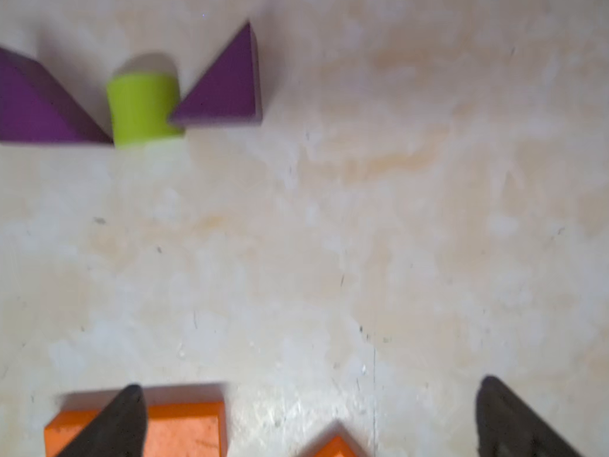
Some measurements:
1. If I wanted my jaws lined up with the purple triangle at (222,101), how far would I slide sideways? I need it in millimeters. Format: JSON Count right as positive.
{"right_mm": -39}
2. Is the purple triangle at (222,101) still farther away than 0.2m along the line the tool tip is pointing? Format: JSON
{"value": false}
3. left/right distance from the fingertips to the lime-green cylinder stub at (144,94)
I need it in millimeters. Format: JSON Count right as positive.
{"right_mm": -80}
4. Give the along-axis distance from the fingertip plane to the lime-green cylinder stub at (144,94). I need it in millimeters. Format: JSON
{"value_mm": 130}
